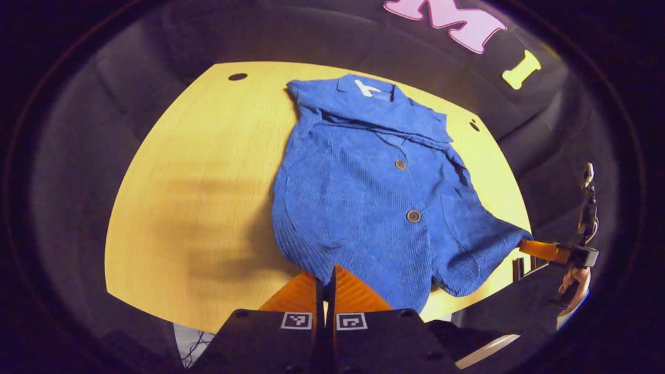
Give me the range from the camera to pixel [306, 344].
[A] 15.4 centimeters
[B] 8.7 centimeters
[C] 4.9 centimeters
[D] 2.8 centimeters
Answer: [C] 4.9 centimeters
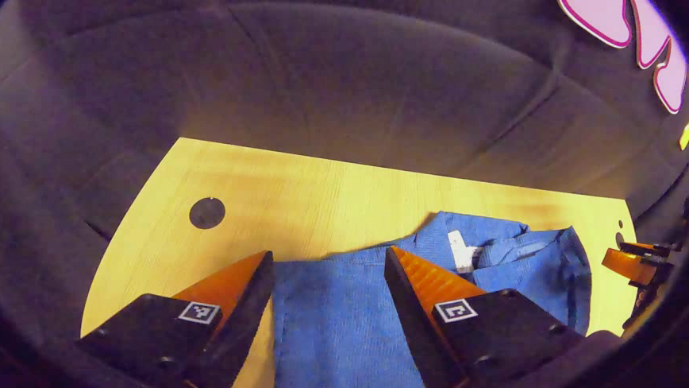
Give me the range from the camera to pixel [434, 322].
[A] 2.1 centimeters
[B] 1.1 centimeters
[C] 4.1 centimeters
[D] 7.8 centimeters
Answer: [D] 7.8 centimeters
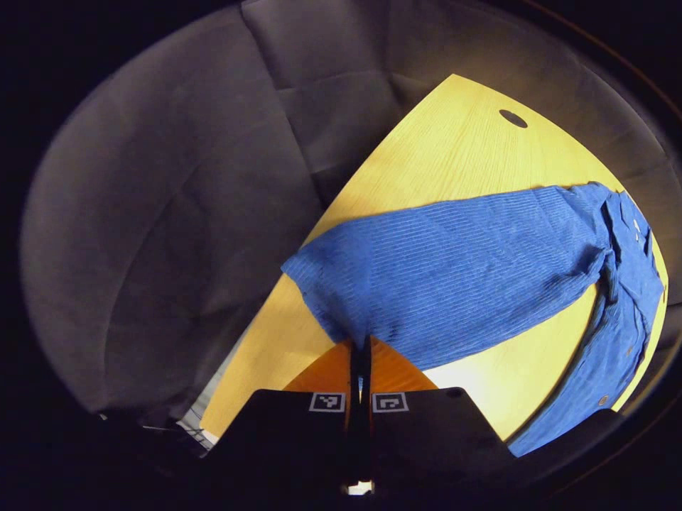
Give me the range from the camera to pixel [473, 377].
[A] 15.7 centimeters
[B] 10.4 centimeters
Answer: [A] 15.7 centimeters
